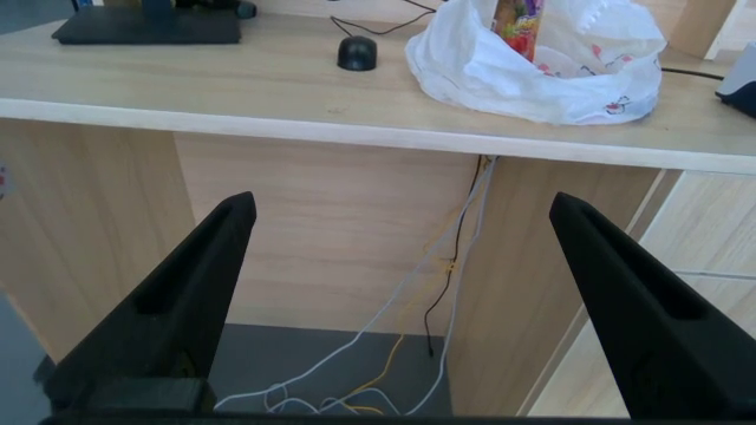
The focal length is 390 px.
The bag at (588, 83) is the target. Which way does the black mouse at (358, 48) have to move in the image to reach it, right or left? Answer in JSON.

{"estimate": "right"}

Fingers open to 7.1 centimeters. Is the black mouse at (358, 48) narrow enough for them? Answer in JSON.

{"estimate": true}

